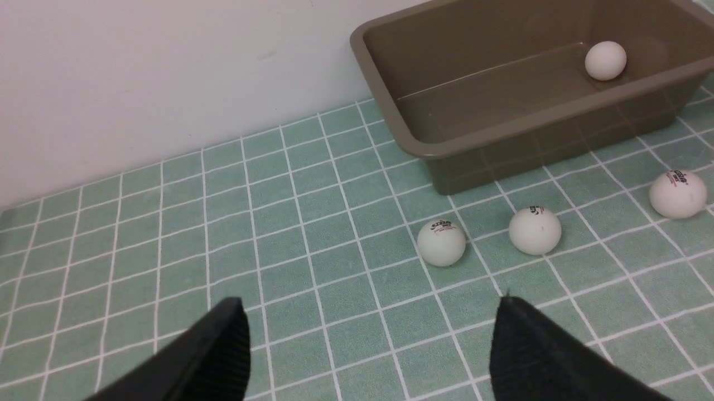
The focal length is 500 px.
Going by the picture, should the box at (494, 104) be shifted left or right to make it more off-centre?
right
Splitting the image down the middle and listing items per half, on which half's list, left or right, does the box at (494, 104) appear?
right
